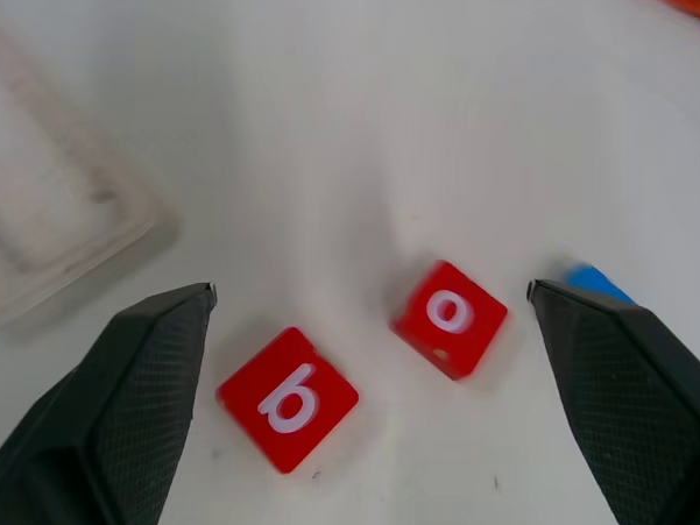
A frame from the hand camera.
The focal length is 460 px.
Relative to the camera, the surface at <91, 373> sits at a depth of 6 centimeters.
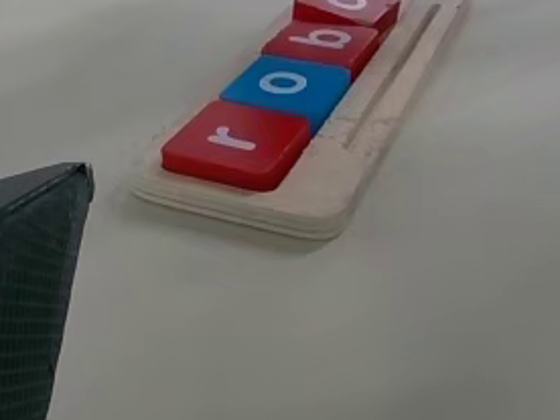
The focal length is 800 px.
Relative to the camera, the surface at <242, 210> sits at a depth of 19 centimeters.
